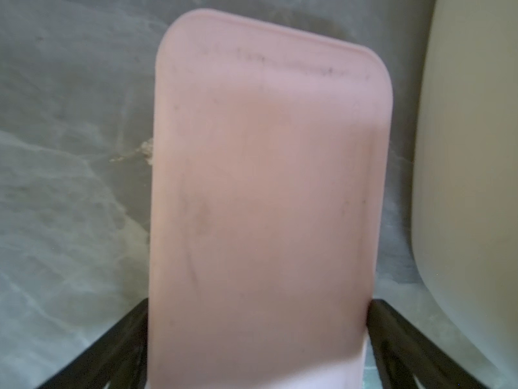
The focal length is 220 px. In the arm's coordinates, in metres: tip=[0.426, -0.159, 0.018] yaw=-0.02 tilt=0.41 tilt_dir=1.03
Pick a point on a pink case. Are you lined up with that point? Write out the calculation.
Pink case: at (274, 99)
Spot straight below the gripper: (253, 292)
Offset right in the image ≈ 0.003 m
Offset up in the image ≈ 0.082 m
Image right, in the arm's axes = (cos(yaw), sin(yaw)) = (cos(-0.02), sin(-0.02)) = (1.000, -0.020)
Image up, in the arm's axes = (-sin(yaw), cos(yaw)) = (0.020, 1.000)
Move = offset right × image right + offset up × image up = 0.003 × (1.000, -0.020) + 0.082 × (0.020, 1.000) = (0.005, 0.082) m
Goal = tip + move = (0.426, -0.159) + (0.005, 0.082) = (0.431, -0.077) m
Length of the move = √(0.005² + 0.082²) = 0.082 m
Lined up (within 0.02 m)? 0.082 ≥ 0.02, so no
